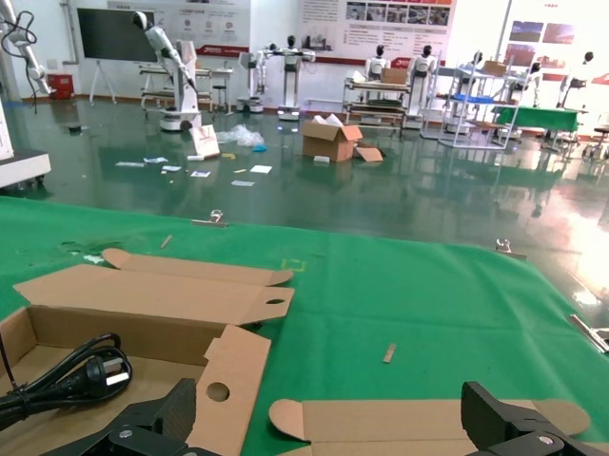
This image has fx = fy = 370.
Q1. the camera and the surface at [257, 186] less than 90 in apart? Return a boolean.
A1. false

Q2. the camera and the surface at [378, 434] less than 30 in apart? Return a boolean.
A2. true

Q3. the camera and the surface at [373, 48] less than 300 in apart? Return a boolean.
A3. true

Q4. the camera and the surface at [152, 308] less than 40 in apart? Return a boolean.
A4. true

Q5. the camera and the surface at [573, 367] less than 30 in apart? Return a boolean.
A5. true

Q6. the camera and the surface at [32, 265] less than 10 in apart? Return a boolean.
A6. false

